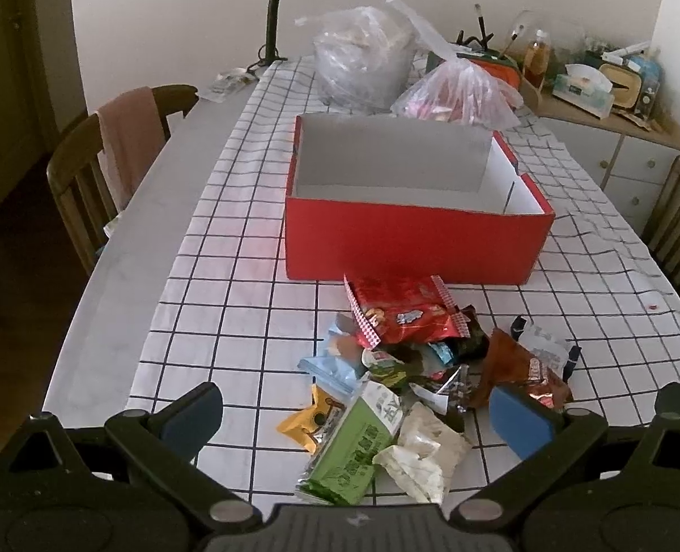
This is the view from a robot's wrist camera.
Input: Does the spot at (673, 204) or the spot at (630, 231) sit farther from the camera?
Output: the spot at (673, 204)
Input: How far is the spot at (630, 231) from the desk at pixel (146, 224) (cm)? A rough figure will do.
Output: 74 cm
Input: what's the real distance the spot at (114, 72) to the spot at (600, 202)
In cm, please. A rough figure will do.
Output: 132 cm
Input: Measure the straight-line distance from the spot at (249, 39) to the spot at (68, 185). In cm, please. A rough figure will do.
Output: 66 cm
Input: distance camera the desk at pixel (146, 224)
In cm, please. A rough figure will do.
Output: 52 cm
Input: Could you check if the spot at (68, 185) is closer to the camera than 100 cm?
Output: yep
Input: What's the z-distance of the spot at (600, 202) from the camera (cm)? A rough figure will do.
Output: 64 cm
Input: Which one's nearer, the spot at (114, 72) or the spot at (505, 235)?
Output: the spot at (505, 235)
